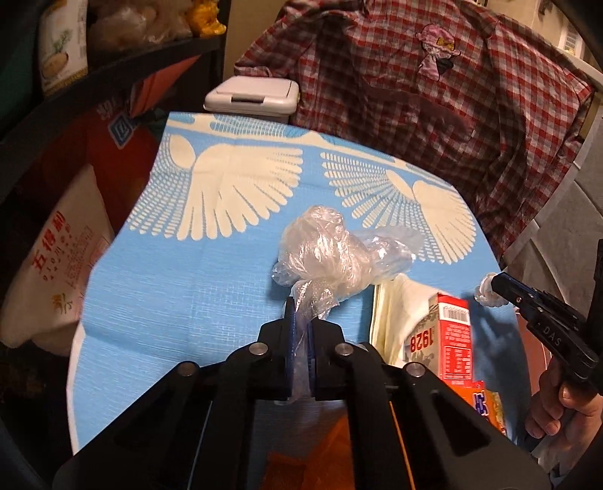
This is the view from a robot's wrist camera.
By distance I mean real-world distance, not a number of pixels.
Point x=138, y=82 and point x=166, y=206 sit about 23.0 cm from each other.
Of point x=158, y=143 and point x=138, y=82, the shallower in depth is point x=138, y=82.
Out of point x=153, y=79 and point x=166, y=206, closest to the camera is point x=166, y=206.
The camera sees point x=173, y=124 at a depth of 23.1 cm.
